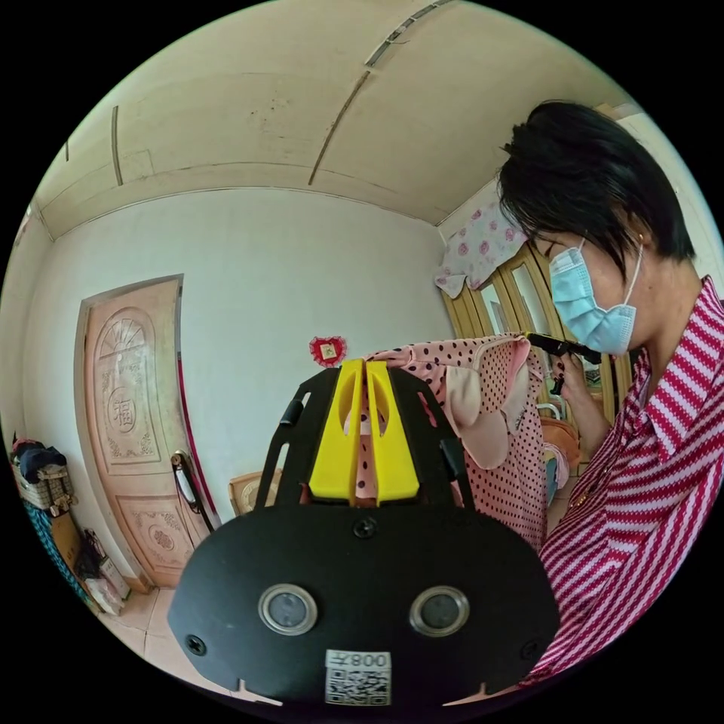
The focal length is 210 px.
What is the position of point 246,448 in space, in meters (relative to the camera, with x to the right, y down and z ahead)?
(-1.048, 0.685, 1.597)

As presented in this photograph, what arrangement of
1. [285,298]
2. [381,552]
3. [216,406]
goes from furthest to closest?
[285,298] → [216,406] → [381,552]

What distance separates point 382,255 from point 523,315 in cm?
201.2

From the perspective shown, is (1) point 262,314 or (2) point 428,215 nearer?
(1) point 262,314

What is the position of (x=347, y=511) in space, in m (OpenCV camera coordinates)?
(-0.006, 0.040, 0.051)

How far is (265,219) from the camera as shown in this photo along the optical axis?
205.9 cm

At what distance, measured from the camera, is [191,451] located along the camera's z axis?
4.551ft

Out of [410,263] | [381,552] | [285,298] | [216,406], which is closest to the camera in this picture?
[381,552]

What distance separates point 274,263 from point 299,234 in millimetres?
586

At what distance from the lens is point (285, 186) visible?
2254 mm

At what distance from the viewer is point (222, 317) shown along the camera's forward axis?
5.561ft

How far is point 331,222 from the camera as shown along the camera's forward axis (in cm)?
247.7

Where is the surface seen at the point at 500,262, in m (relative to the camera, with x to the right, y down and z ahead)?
(1.645, -1.316, 2.112)

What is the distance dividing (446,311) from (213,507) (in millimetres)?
3771

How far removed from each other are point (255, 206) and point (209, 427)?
2659mm

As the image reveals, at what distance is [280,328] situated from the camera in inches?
76.50

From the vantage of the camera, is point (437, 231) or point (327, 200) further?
point (437, 231)

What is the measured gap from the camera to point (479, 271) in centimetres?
243.6

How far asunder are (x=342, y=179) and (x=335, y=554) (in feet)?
12.082

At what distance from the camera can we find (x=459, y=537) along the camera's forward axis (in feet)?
0.144

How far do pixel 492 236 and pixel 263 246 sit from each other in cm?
284.5

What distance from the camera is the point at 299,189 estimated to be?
7.799ft

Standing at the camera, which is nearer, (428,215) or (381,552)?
(381,552)
